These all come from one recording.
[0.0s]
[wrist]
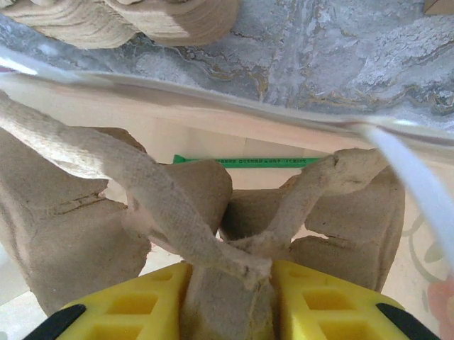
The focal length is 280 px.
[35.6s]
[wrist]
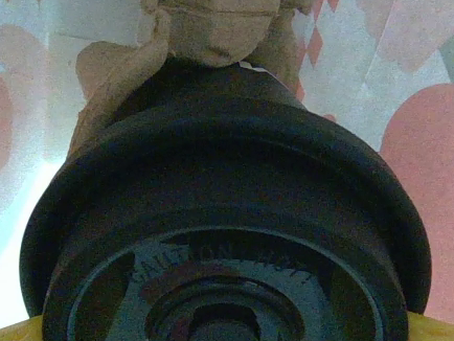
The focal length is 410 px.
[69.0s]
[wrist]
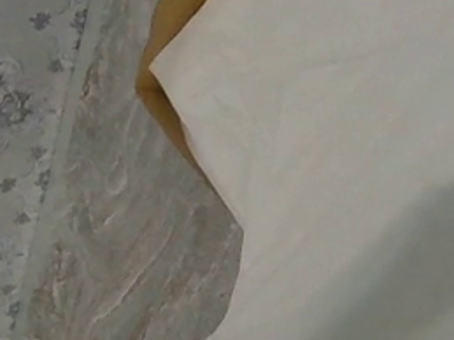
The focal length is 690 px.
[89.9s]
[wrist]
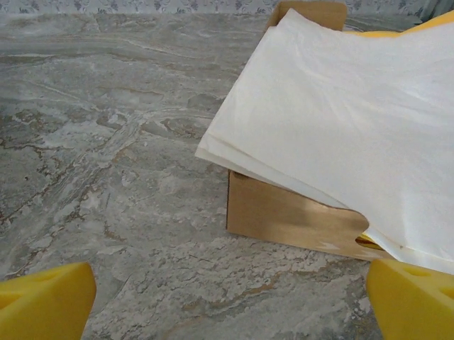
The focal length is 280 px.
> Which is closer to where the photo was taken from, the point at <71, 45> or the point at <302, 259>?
the point at <302, 259>
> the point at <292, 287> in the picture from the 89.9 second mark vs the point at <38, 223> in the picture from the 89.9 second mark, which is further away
the point at <38, 223> in the picture from the 89.9 second mark
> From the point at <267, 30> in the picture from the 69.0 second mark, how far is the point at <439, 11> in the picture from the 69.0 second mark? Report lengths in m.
0.070 meters
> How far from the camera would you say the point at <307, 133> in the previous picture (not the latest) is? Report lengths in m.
0.254 meters
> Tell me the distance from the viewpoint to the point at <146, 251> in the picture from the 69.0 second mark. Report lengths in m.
0.398 meters
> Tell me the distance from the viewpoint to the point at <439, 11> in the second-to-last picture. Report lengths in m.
0.233 meters
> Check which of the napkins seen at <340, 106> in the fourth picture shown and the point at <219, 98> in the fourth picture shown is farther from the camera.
the point at <219, 98> in the fourth picture shown
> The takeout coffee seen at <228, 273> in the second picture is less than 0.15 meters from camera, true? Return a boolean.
true
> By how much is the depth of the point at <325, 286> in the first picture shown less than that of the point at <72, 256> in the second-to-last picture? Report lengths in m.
0.378 meters
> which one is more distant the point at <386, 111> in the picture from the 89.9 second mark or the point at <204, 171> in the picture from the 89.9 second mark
the point at <204, 171> in the picture from the 89.9 second mark
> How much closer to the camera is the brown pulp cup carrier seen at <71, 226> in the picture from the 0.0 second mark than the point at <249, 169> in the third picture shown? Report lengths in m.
0.156 meters
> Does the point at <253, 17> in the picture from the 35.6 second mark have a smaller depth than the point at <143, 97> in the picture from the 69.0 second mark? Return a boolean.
true
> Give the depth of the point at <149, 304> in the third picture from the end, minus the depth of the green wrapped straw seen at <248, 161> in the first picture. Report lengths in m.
-0.247 meters
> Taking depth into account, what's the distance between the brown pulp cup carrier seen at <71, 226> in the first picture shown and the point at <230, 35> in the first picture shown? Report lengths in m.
0.278 meters
